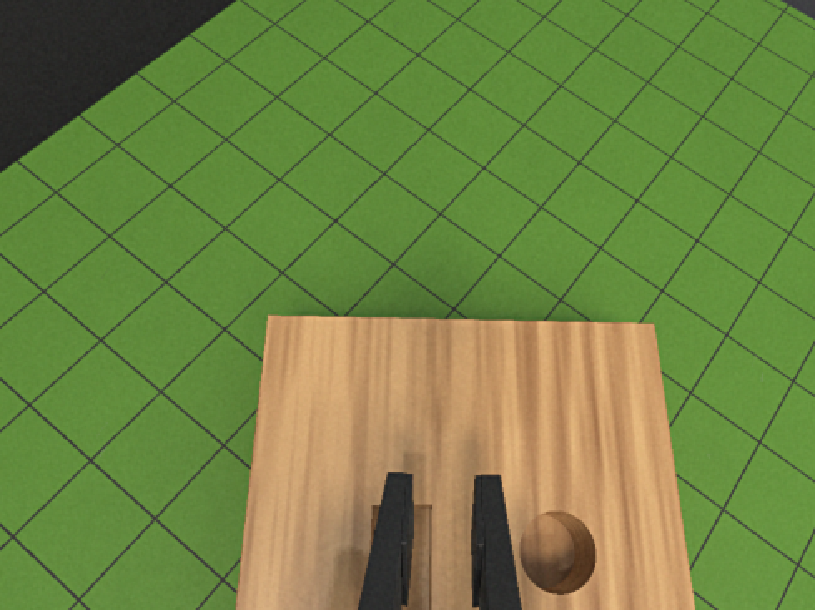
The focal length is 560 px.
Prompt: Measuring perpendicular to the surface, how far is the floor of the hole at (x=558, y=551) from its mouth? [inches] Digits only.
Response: 1.0

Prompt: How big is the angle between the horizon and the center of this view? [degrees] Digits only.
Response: 67

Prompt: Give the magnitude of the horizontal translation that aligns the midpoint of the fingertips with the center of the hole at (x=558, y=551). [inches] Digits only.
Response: 1.7

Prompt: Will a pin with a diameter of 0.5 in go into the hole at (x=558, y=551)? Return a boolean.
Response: True

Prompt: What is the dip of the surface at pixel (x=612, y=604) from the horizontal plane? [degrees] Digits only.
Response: 0

